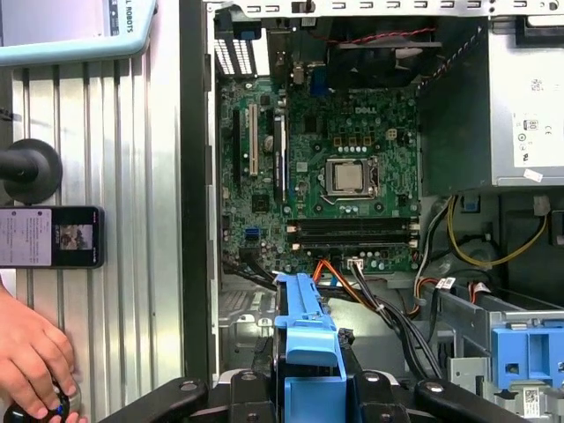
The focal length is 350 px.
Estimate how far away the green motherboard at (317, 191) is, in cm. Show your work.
Real size ≈ 20.1 cm
Edge pixels: (317, 258), (319, 96)
Size in the image = √((319 - 317)² + (258 - 96)²) = 162 px
Distance = focal length × real size / size in the image = 350 × 20.1 / 162 = 43.4 cm
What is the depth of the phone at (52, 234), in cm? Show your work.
Real size ≈ 7.6 cm
Edge pixels: (52, 207), (52, 267)
Size in the image = 267 - 207 = 60 px
Distance = focal length × real size / size in the image = 350 × 7.6 / 60 = 44.3 cm
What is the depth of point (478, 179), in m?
0.31
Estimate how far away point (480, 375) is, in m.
0.29
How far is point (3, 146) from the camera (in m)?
0.45
